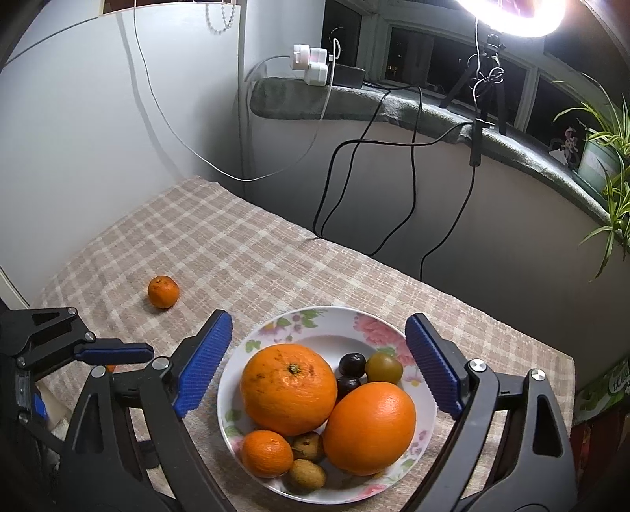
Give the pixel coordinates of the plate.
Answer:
(431, 398)

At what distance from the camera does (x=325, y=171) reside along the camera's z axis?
449mm

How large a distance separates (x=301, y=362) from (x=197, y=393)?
9.7 centimetres

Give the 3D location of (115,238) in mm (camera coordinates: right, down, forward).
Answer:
(-344, -17, 309)

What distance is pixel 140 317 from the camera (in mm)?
222

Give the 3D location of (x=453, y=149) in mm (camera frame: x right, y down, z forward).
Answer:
(201, -148, 297)

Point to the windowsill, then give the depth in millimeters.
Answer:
(393, 106), 307 millimeters

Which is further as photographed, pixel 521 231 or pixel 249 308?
pixel 521 231

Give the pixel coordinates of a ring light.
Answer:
(512,15)

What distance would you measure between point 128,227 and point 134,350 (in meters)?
0.319

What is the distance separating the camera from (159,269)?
27.8 centimetres

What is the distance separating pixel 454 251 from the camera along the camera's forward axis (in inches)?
14.98

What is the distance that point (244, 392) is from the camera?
0.144 meters

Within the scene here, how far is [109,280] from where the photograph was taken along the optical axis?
0.247 metres

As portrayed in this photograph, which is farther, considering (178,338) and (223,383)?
(178,338)

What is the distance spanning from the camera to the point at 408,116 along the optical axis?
0.304 meters

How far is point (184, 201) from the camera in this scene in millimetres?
397

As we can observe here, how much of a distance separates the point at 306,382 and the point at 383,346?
93mm

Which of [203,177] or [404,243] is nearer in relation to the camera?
[404,243]

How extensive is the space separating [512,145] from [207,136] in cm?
57.2
